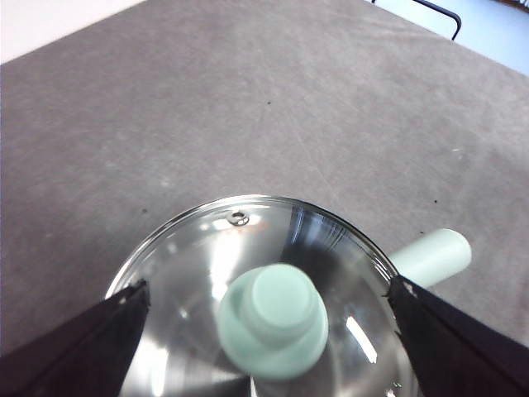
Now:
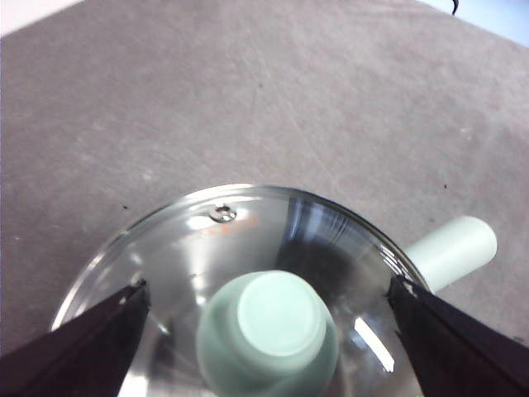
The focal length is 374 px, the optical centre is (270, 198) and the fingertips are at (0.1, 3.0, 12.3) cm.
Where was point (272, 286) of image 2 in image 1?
[279, 275]
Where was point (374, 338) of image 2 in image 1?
[354, 324]
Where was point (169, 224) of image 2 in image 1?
[194, 226]
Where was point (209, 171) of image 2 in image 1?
[220, 180]
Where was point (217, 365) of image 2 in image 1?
[235, 336]
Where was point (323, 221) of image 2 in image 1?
[322, 229]
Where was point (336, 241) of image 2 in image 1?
[334, 247]
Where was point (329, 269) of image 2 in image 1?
[325, 269]
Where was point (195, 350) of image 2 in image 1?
[215, 328]
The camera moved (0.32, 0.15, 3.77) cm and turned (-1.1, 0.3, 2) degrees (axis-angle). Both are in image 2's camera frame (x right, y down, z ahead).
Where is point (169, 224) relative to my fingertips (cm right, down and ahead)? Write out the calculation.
Match in image 1: (194, 226)
Lens distortion: small
With the camera's turn undone = (194, 226) rotated by (1.1, -0.3, -2) degrees = (193, 221)
Parallax in x = 193 - 169 = 24 px
Pixels from centre = 193 - 270 = -77 px
Depth = (focal length * move right - pixels from centre * move ahead) / parallax = (374 * 0.32 - (-77) * 3.77) / 24 = (119.68 - (-290.29)) / 24 = 409.97 / 24 = 17.1 cm
Right of the camera = (x - centre x) * depth / focal length = (169 - 270) * 17.1 / 374 = -4.6 cm
Down from the camera = (y - centre y) * depth / focal length = (224 - 198) * 17.1 / 374 = 1.2 cm
From the fingertips = (right, down, depth) - fingertips = (-4.6, 1.2, 17.1) - (0.1, 3.0, 12.3) = (-4.7, -1.8, 4.8) cm
Between the fingers? no
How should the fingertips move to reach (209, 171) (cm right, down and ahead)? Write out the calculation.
Match in image 1: (220, 180)
Lens distortion: small
With the camera's turn undone = (220, 180) rotated by (1.1, -0.3, -2) degrees = (217, 175)
Parallax in x = 217 - 209 = 8 px, too small to triangulate
Estimated depth: about 37.7 cm
Right of the camera = (x - centre x) * depth / focal length = (209 - 270) * 37.7 / 374 = -6.1 cm
Down from the camera = (y - centre y) * depth / focal length = (171 - 198) * 37.7 / 374 = -2.7 cm
From the fingertips = (right, down, depth) - fingertips = (-6.1, -2.7, 37.7) - (0.1, 3.0, 12.3) = (-6.2, -5.7, 25.4) cm
Between the fingers? no
